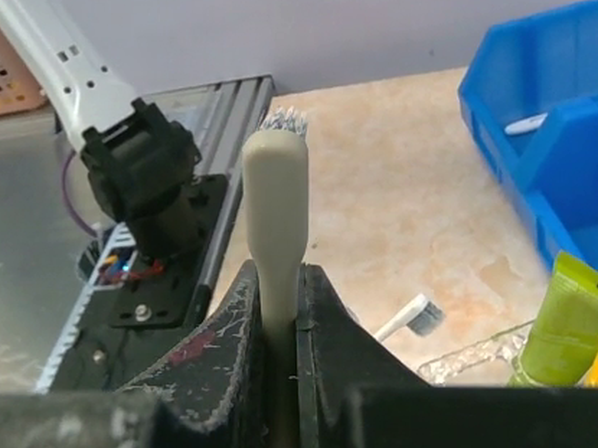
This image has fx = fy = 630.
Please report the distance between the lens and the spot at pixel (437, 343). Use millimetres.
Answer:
It's 458mm away.
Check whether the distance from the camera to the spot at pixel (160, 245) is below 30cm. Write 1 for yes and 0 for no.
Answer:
0
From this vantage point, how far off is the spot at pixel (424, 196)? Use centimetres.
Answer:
Estimated at 57.8cm.
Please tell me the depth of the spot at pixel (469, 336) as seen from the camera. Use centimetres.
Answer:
I'd estimate 45.6cm.
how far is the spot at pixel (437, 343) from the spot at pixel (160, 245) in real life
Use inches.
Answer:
It's about 10.5in.
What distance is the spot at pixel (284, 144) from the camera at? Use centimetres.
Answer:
I'd estimate 9.4cm.
